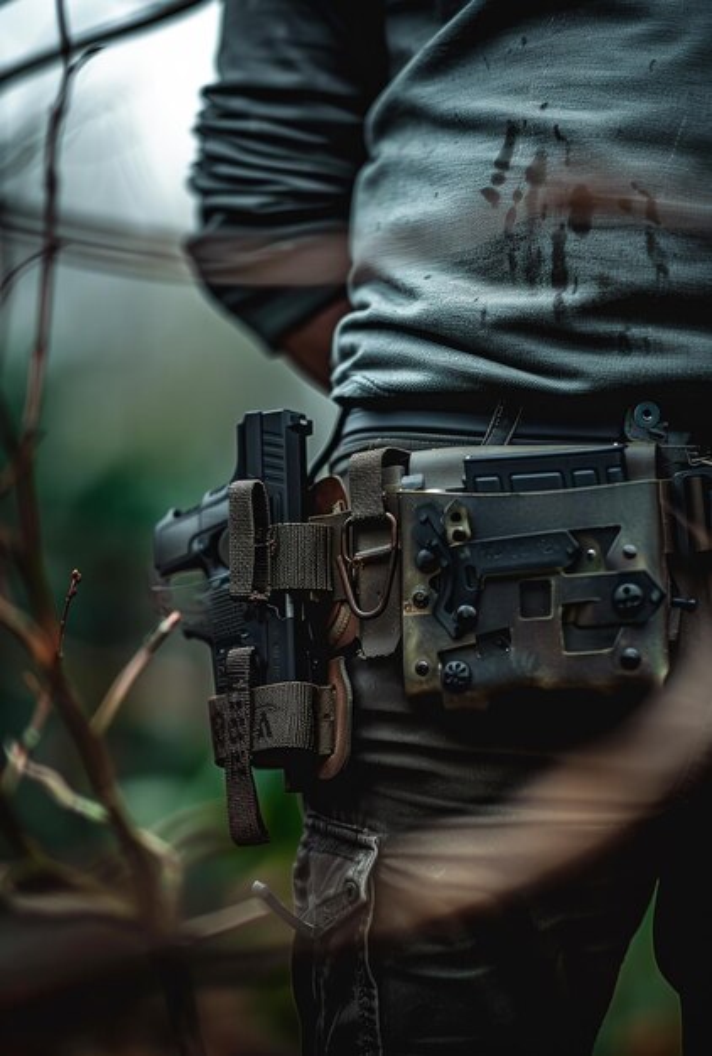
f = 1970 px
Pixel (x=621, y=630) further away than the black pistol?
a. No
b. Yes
a
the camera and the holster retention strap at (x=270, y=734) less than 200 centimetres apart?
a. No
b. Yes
b
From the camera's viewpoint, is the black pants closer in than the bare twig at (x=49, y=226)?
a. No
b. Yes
b
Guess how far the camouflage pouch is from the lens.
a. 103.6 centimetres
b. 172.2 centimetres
a
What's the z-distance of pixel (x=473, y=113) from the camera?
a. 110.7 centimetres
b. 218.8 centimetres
a
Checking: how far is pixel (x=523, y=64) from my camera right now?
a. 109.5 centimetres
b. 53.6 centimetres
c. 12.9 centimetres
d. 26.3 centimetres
a
